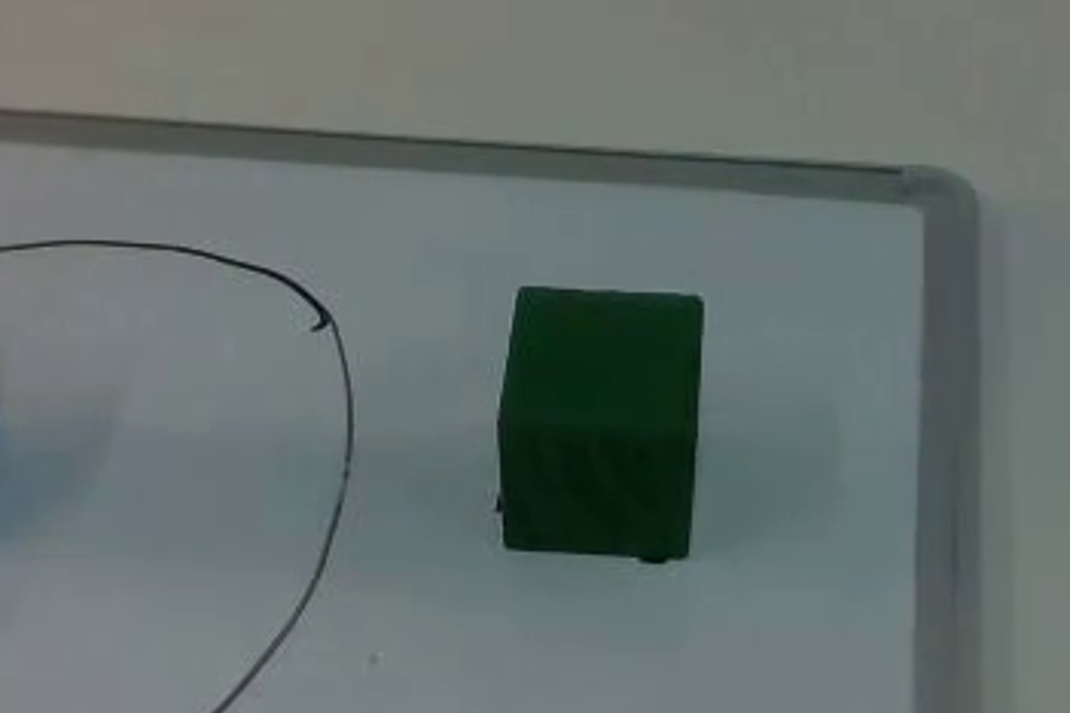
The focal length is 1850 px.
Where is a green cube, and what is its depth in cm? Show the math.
Location: (605, 367)
Edge pixels: (591, 553), (604, 294)
Size in the image = √((604 - 591)² + (553 - 294)²) = 259 px
Actual size ≈ 6.7 cm
Depth = focal length × actual size / size in the image = 1850 × 6.7 / 259 = 47.9 cm
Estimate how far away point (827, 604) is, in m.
0.476
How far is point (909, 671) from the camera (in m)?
0.462
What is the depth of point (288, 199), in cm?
58.5
